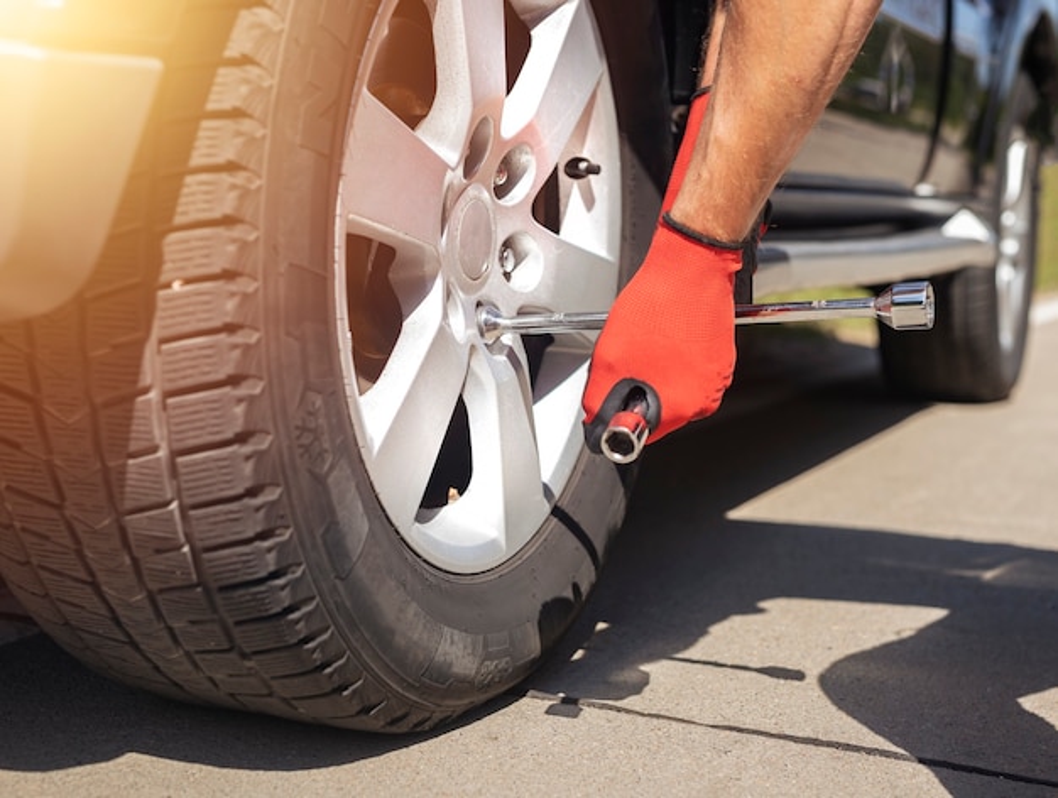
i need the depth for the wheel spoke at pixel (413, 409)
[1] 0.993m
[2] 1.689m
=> 2
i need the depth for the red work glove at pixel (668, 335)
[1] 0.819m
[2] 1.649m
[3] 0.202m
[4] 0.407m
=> 2
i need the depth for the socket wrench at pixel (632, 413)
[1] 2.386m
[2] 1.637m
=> 2
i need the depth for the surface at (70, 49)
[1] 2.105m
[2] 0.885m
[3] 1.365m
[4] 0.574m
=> 3
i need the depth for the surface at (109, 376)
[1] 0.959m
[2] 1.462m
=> 2
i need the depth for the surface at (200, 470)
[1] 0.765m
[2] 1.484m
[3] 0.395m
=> 2
